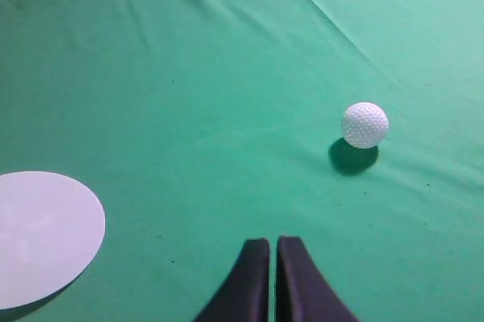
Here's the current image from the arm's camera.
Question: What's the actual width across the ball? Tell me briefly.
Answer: Best guess: 3.8 cm.

